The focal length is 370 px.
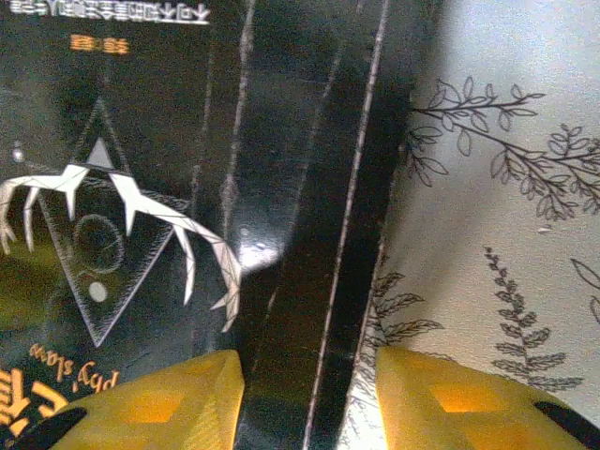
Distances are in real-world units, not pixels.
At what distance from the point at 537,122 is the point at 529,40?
0.016 metres

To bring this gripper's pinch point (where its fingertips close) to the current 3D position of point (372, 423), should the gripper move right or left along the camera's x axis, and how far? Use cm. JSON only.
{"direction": "right", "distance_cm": 1.8}

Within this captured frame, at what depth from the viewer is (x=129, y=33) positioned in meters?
0.096

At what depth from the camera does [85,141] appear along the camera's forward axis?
0.349ft

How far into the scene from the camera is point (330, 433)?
3.90 inches

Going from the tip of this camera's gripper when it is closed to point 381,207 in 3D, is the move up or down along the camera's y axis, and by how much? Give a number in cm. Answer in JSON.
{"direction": "up", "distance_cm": 4.0}

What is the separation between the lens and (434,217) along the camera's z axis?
0.082 m

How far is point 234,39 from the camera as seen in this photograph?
0.088 metres

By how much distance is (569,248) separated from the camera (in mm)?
74

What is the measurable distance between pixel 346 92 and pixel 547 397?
7.2 cm

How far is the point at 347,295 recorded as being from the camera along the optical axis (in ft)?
0.296

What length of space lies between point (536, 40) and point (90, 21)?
11.0 cm

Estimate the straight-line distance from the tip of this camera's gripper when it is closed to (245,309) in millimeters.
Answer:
22

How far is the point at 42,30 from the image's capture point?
0.105 metres

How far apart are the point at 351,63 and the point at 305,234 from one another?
0.133 feet

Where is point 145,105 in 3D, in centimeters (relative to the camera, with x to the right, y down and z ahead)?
(-4.3, -3.2, 9.9)

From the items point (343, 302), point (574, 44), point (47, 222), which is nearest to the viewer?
point (574, 44)

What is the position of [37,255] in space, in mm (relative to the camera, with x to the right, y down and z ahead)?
(-88, 10, 119)

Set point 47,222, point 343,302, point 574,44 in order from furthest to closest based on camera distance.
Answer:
1. point 47,222
2. point 343,302
3. point 574,44

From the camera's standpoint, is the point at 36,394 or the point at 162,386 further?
the point at 36,394

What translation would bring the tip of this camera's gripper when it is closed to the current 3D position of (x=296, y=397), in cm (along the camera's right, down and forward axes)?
(-0.3, 1.1, 0.5)

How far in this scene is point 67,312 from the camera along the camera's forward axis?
0.392 ft

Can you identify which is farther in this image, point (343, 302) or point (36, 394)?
point (36, 394)

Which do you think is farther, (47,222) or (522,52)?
(47,222)

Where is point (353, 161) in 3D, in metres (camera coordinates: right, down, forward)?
(0.012, -0.014, 0.084)

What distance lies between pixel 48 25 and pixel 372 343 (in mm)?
127
